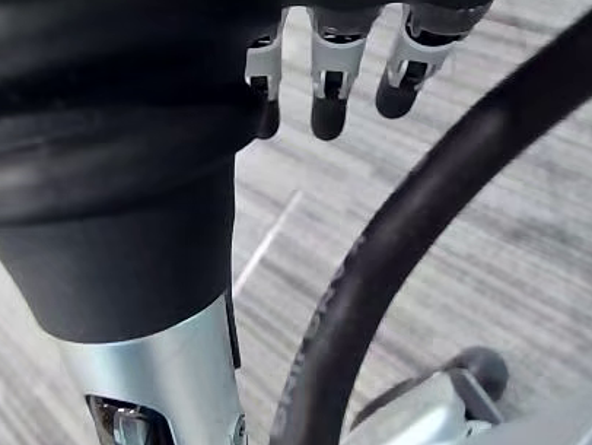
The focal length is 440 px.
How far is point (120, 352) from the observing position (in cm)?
6.2

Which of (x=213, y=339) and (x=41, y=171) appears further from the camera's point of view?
(x=213, y=339)

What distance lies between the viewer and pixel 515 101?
0.225 ft

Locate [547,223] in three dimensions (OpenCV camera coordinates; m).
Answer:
(0.280, 0.002, 0.524)

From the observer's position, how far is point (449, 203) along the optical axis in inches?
2.73

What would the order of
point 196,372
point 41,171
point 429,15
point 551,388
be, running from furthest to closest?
point 551,388 > point 429,15 > point 196,372 > point 41,171

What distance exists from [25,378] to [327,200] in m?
0.61

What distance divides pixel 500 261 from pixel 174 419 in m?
0.52

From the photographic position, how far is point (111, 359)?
0.06m

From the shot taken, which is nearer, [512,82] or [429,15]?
[512,82]

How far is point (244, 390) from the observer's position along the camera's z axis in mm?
589

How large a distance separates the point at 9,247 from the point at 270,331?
56.2 cm

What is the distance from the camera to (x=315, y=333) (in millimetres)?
71

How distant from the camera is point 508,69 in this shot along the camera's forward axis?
602 mm

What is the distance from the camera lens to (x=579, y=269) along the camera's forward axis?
0.50 m

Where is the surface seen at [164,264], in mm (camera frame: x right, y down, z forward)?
(-18, 6, 59)

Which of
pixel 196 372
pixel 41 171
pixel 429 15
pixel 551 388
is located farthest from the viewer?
pixel 551 388

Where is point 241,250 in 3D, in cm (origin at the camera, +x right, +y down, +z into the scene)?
(-8.3, 4.1, 65.1)

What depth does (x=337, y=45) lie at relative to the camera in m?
0.14

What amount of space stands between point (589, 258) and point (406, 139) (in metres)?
0.25

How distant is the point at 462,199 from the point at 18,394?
0.88 metres

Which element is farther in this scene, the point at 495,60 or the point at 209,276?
the point at 495,60

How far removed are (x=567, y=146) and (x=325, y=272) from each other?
0.32 metres
